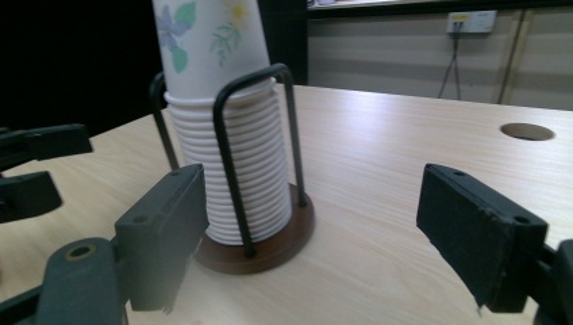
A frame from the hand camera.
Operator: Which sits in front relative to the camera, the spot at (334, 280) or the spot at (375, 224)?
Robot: spot at (334, 280)
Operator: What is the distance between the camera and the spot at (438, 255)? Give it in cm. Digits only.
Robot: 19.9
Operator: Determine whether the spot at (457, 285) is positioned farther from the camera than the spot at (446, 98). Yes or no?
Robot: No
